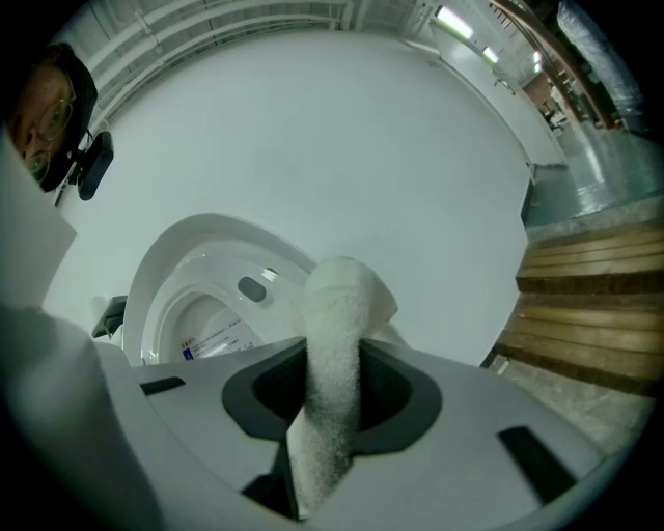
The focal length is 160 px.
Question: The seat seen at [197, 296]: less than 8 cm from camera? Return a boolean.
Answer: False

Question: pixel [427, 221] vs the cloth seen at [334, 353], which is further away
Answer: Pixel [427, 221] is the farther one.

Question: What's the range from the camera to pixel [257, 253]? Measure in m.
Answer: Depth: 0.217 m.

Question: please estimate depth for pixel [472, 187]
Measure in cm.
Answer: Depth: 44.5 cm.

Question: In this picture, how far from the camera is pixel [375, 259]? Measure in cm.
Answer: 35.5 cm.

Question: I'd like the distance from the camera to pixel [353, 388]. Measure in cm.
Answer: Maybe 8.0 cm.

